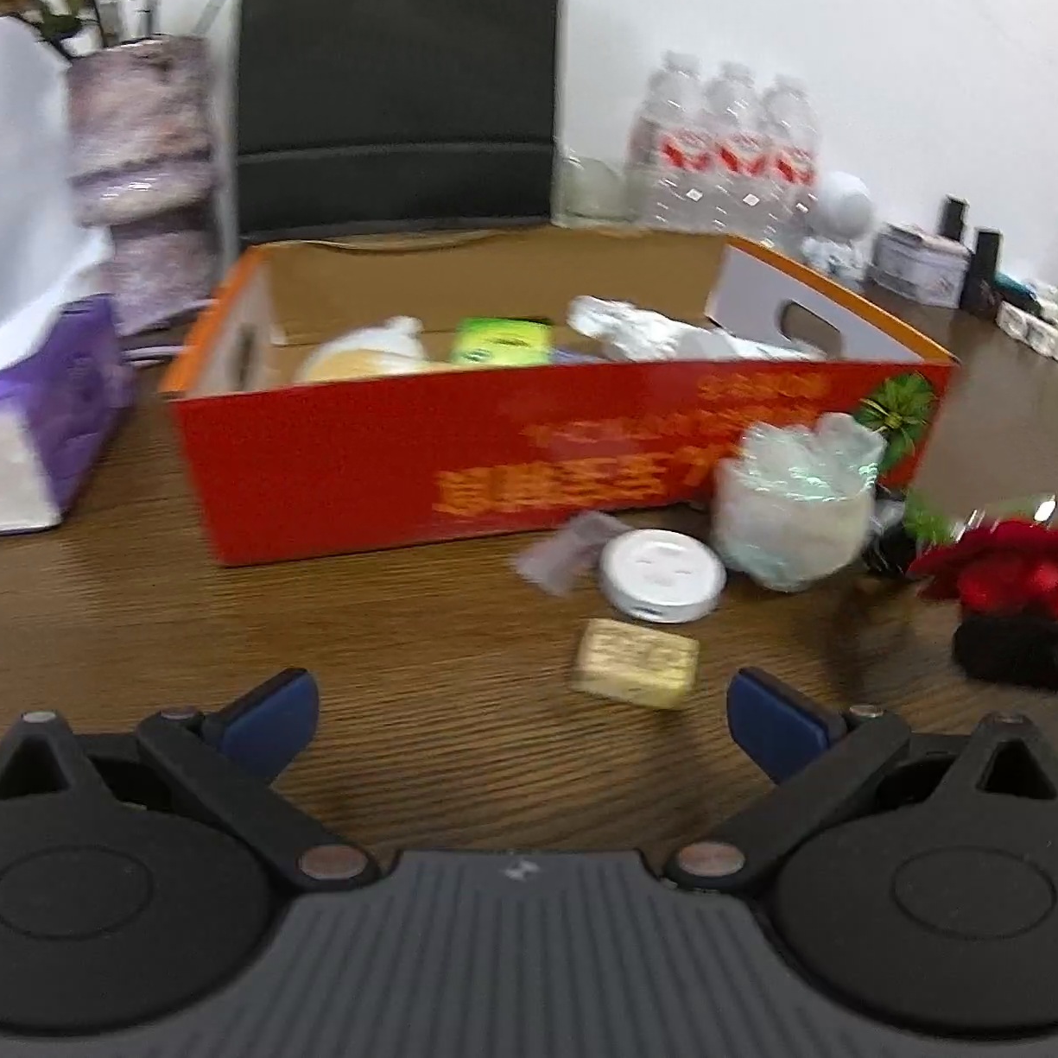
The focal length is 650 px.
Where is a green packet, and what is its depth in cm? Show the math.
Position in the image: (503, 340)
Edge pixels: (452, 342), (552, 342)
Apparent size = 552 − 452 = 100 px
Real size ≈ 5.5 cm
Distance = focal length × real size ÷ apparent size = 650 × 5.5 ÷ 100 = 35.8 cm
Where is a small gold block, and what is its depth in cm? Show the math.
Position in the image: (636, 663)
Edge pixels: (577, 652), (695, 680)
Apparent size = √((695 − 577)² + (680 − 652)²) = 121 px
Real size ≈ 3.6 cm
Distance = focal length × real size ÷ apparent size = 650 × 3.6 ÷ 121 = 19.3 cm
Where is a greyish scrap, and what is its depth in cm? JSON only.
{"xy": [568, 551], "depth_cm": 23.9}
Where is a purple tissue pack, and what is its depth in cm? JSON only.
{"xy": [2, 427], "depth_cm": 20.4}
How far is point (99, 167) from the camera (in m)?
0.365
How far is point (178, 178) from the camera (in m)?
0.405
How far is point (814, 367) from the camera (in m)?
0.232
